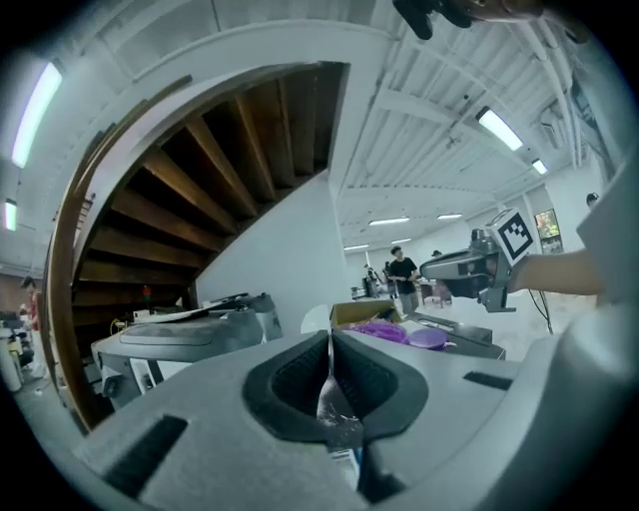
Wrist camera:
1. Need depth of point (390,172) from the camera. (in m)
2.17m
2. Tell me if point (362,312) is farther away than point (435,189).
No
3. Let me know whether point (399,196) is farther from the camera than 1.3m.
Yes
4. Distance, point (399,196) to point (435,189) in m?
0.86m
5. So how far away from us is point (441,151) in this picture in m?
1.65m
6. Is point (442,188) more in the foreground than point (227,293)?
No
